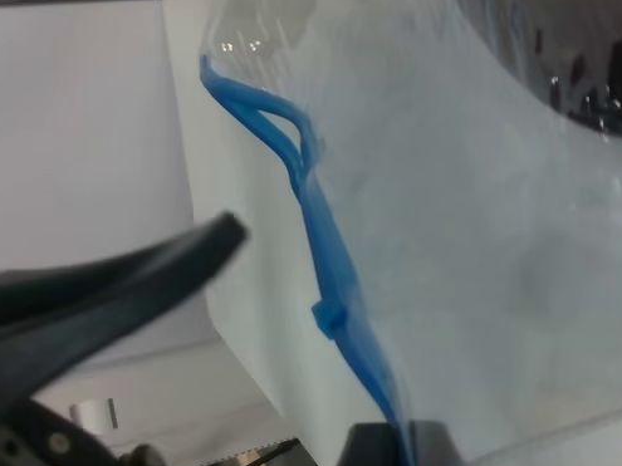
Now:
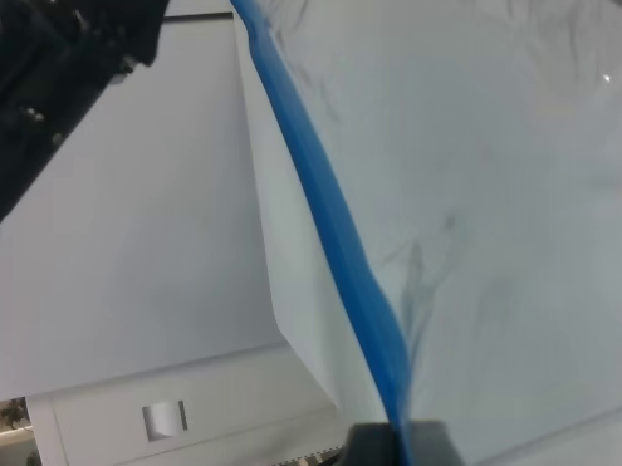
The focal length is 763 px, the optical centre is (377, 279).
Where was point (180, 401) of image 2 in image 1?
[109, 399]
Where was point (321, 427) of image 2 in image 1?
[258, 422]
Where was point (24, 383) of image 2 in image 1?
out of view
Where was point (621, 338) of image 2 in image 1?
[564, 335]
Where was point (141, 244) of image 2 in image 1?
[61, 236]
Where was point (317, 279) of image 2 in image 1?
[249, 272]
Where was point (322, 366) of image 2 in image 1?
[256, 362]
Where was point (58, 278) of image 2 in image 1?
out of view
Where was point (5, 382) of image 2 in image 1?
out of view
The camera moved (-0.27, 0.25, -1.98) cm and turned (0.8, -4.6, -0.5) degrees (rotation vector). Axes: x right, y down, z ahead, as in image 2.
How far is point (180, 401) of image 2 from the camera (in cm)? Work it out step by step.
Match in image 1: (109, 399)
Lens distortion: small
Corrected for the turn = (109, 399) rotated by (-0.8, 4.6, 0.5) degrees = (175, 405)
Shift in x = 175 - 180 = -5 px, too small to triangulate
Depth ≈ 128.8 cm
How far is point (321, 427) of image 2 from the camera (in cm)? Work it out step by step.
Match in image 1: (258, 422)
Lens distortion: small
Corrected for the turn = (258, 422) rotated by (-0.8, 4.6, 0.5) degrees = (319, 431)
Shift in y = 431 - 427 = 4 px, too small to triangulate
Depth ≈ 139.8 cm
